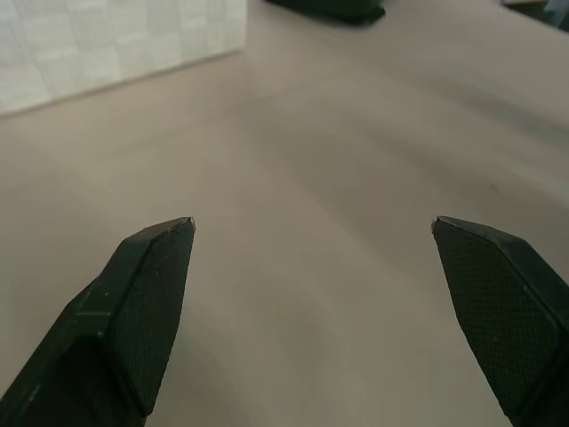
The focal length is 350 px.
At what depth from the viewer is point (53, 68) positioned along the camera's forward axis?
0.269 metres

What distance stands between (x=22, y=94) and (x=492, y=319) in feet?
1.088

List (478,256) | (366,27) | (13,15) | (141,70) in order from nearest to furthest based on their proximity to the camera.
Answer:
(478,256)
(13,15)
(141,70)
(366,27)

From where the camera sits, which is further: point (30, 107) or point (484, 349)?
point (30, 107)

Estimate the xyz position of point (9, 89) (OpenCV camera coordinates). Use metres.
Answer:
(-0.205, -0.093, 0.257)

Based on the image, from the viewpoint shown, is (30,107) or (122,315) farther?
(30,107)

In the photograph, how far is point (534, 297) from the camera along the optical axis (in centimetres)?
6.1

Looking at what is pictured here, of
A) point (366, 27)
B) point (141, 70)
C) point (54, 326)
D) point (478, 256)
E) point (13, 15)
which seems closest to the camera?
point (54, 326)

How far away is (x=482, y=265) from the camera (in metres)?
0.077

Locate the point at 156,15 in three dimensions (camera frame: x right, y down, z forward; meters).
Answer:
(-0.111, -0.173, 0.300)

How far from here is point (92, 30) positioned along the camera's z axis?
0.272 metres

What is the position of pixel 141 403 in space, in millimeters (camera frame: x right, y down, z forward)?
(-27, 35, 65)

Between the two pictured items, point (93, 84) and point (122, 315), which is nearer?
point (122, 315)

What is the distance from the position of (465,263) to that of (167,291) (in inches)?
2.77

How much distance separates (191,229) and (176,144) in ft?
0.622

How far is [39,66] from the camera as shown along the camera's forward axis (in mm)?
261

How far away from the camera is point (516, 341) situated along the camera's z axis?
65 millimetres

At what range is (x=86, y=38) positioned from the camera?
10.73 inches

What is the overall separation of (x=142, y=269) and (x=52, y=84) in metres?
0.286

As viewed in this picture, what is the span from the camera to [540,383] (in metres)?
0.060

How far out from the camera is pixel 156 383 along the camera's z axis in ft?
0.231

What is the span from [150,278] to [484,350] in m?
0.073
